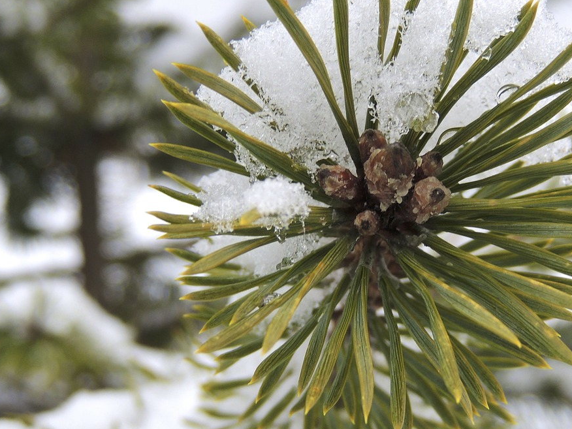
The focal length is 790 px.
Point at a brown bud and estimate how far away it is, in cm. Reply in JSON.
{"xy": [389, 174], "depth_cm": 10.1}
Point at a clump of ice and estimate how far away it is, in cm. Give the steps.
Position in the image: (395, 79)
Opposite edges: (211, 106), (549, 15)
Size in the image = sqrt((549 - 211)^2 + (106 - 15)^2) = 350 px
True size: about 4.7 cm
Distance = focal length * true size / size in the image = 790 * 4.7 / 350 = 10.6 cm
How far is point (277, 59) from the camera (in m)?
0.106
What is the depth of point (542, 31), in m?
0.106
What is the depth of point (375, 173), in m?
0.101
